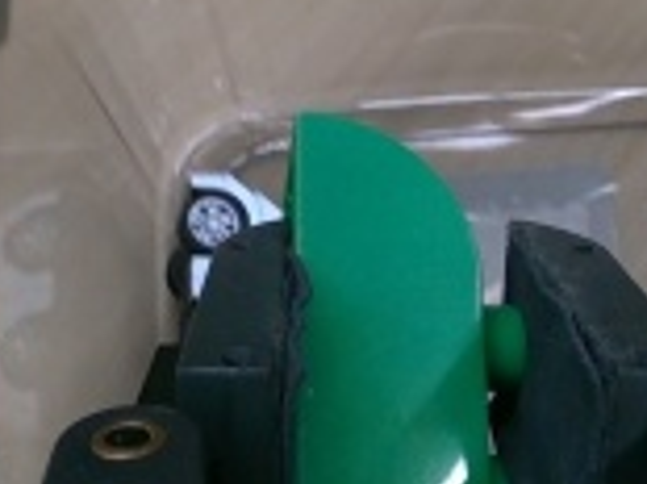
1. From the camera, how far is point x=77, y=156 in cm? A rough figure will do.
Roughly 19 cm.
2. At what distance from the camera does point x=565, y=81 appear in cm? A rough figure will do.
Roughly 27 cm.
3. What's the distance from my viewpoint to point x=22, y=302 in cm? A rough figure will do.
Roughly 16 cm.
